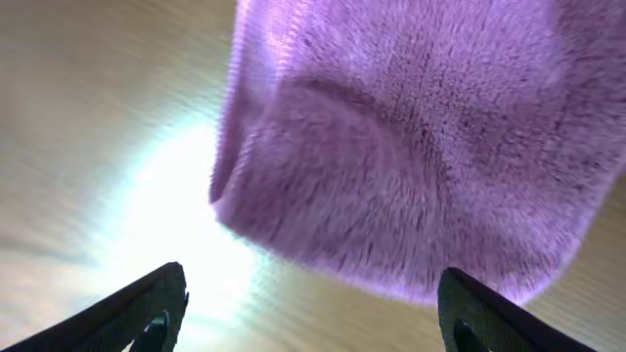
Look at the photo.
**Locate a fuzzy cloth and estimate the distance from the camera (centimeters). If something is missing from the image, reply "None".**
(411, 147), 13 cm

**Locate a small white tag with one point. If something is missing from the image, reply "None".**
None

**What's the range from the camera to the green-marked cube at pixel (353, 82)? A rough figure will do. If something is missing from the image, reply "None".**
None

